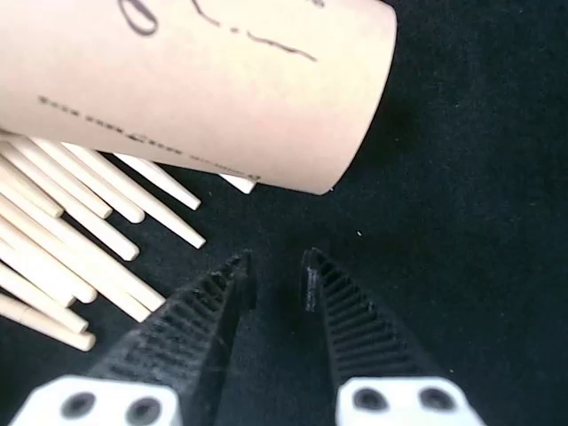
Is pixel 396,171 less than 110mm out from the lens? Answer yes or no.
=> No.
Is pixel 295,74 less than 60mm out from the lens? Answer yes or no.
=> No.
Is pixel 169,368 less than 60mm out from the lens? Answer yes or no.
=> No.
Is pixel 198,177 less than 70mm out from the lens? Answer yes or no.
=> No.
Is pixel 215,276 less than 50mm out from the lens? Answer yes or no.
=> No.
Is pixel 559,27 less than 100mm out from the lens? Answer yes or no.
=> No.
